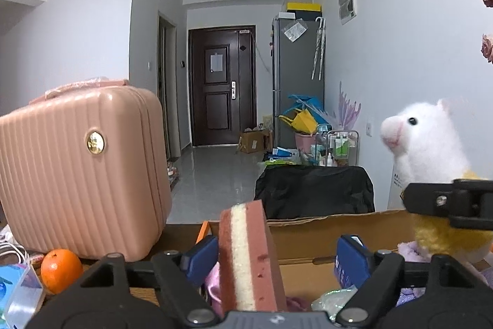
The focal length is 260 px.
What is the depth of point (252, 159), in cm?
376.1
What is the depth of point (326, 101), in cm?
274.2
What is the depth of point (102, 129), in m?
0.246
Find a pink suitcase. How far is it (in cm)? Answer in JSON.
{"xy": [84, 185], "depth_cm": 26.1}
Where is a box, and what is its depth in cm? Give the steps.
Position in the image: (252, 139)
Edges: (239, 142), (264, 142)
Apparent span = 264 - 239 = 25 px
Physical span ≈ 39.1 cm
Distance = focal length × physical span / apparent span = 260 × 39.1 / 25 = 406.6 cm
